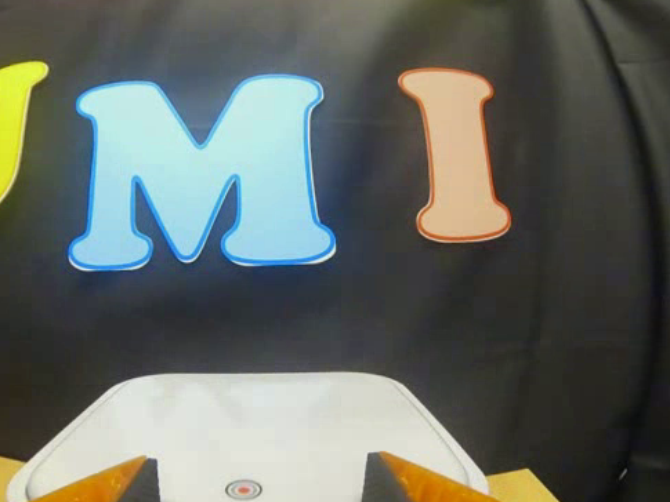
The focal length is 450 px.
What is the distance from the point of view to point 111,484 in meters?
0.110

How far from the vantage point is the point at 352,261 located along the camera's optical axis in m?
0.591

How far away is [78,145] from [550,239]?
2.390 ft

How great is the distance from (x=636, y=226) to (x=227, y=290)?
69.3 centimetres

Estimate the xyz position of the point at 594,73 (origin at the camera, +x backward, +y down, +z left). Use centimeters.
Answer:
(-66.1, -37.7, -50.3)

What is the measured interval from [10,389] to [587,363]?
91.2 centimetres

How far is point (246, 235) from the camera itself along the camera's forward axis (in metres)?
0.559

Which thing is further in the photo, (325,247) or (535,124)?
(535,124)

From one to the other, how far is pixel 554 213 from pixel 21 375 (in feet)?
2.814

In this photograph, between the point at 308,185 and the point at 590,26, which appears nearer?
the point at 308,185

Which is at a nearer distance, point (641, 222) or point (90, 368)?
point (90, 368)

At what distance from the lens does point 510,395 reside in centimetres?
62.6

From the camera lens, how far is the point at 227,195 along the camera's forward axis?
560mm

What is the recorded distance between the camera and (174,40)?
572mm

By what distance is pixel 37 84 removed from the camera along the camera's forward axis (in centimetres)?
53.1

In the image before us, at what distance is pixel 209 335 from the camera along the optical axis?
0.551 meters

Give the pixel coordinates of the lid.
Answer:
(246, 455)

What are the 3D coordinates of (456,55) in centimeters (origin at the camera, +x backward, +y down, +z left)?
(-64.1, -36.0, -21.0)
